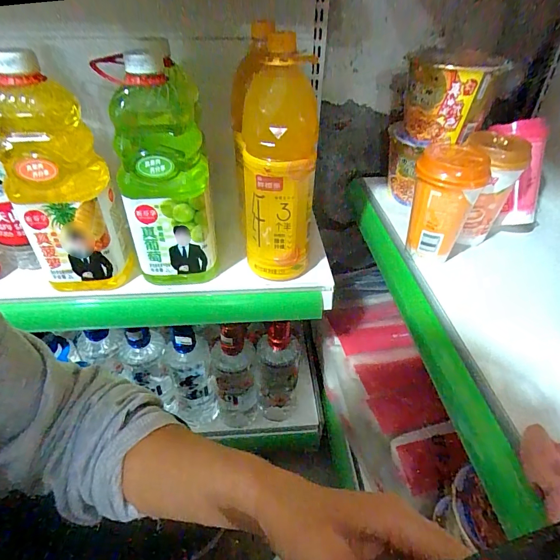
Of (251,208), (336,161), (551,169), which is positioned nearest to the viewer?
(251,208)

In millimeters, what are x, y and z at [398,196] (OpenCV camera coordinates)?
(200, -141, 638)

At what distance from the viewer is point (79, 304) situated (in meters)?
0.52

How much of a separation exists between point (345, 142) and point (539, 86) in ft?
1.22

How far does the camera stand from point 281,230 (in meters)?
0.50

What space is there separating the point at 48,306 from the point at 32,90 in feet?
0.88

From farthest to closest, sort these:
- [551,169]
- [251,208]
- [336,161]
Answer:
[336,161] > [551,169] > [251,208]

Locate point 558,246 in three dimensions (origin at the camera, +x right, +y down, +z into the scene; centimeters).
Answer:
(42.8, -5.2, 58.0)

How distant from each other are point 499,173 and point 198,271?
1.338ft

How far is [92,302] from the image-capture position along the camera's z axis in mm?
522

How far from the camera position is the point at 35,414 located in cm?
26.9

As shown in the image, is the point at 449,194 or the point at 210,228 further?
the point at 210,228

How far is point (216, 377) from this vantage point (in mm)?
622

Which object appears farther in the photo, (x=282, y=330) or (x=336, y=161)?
(x=336, y=161)

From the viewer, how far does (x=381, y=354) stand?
0.67 meters

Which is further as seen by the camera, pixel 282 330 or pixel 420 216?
pixel 282 330

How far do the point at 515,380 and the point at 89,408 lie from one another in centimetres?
38.4

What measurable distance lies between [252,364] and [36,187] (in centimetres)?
40.3

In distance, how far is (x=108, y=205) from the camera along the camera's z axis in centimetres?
48.0

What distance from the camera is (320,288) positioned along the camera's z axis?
0.55 metres

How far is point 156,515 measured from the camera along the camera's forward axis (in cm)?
28.8

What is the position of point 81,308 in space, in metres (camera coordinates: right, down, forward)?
(-0.272, 0.039, 0.519)

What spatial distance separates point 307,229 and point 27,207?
347 mm
